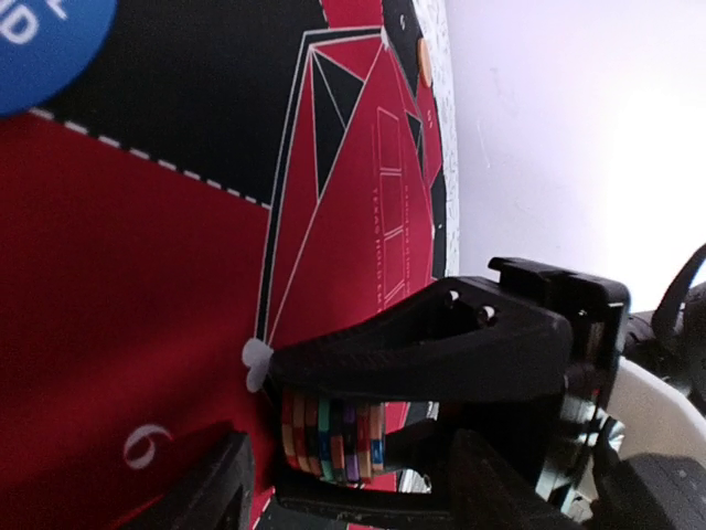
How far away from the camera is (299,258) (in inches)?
4.90

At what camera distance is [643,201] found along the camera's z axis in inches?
20.79

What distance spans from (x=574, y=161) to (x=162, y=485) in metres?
0.71

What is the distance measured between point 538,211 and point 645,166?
0.23 meters

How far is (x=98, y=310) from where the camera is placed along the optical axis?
57 mm

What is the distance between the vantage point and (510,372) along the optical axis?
3.35 inches

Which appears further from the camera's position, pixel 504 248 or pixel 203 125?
pixel 504 248

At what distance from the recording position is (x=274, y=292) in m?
0.11

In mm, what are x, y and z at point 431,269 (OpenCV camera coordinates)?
(81, 10, 362)

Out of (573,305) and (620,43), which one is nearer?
(573,305)

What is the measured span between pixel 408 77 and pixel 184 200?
24.0 centimetres

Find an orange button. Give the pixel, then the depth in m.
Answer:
[425, 61], 0.319 m

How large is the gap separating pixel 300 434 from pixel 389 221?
0.488 feet

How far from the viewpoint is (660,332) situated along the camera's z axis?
13.0 centimetres

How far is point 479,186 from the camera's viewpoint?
64.8cm

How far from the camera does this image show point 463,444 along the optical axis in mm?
87

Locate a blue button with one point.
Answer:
[44, 44]

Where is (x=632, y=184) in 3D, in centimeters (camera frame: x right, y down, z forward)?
(50.6, -13.4, 53.3)
